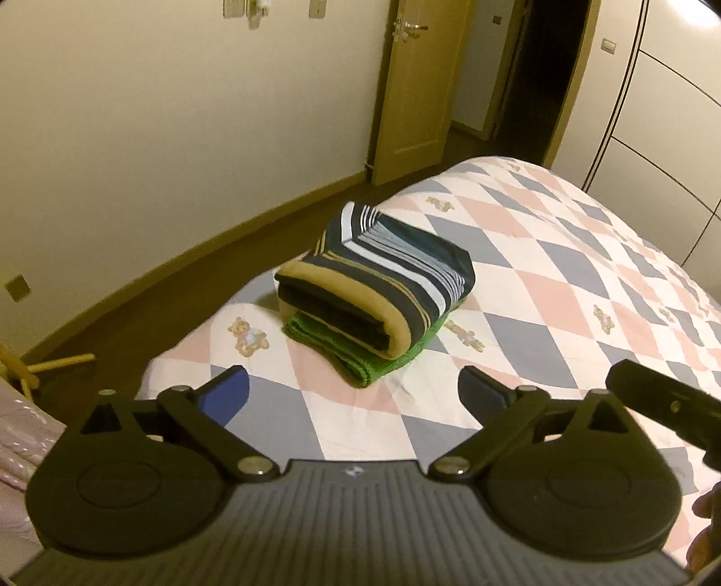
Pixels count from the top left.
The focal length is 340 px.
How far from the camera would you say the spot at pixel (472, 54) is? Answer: approx. 262.3cm
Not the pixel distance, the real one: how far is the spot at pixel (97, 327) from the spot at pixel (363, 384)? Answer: approx. 123.6cm
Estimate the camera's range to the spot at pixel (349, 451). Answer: approx. 37.8cm
